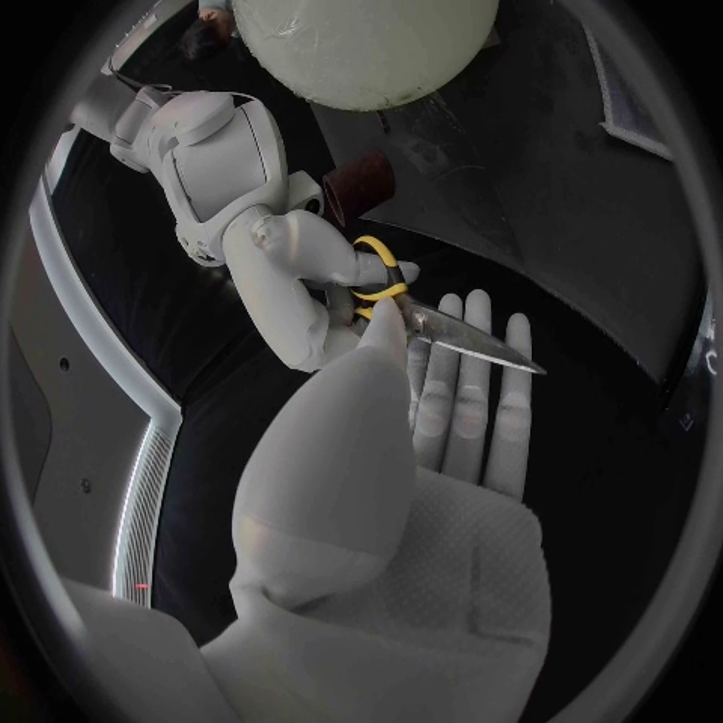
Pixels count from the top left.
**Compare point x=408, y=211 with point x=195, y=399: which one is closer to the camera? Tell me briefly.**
Closer: point x=408, y=211

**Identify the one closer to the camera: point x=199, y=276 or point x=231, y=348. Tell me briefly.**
point x=199, y=276

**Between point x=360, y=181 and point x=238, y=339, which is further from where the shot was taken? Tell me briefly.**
Point x=238, y=339 is deeper.

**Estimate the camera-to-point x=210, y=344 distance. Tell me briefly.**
About 109.1 cm.

